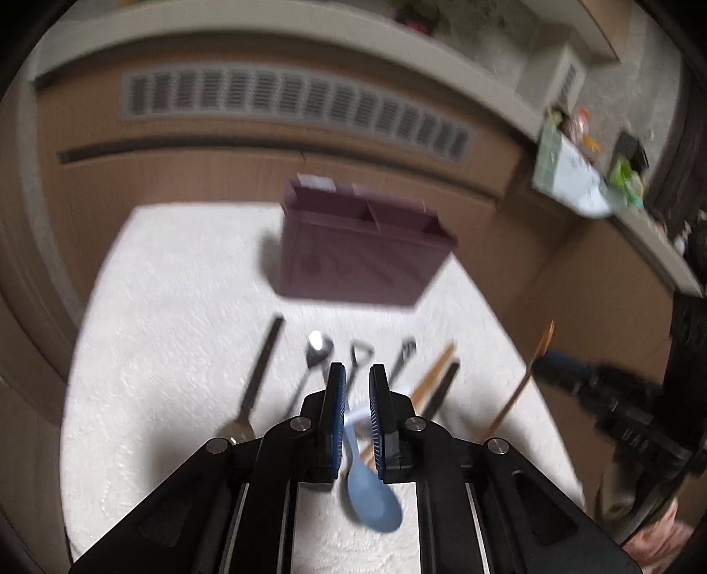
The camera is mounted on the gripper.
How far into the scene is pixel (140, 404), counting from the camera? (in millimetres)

160 mm

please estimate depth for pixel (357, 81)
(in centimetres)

29.6 cm

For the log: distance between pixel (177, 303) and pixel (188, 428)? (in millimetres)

133 mm

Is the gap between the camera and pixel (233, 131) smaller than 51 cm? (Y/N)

Y

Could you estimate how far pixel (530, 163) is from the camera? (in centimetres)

47.0 cm

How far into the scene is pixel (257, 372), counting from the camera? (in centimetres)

22.2 cm

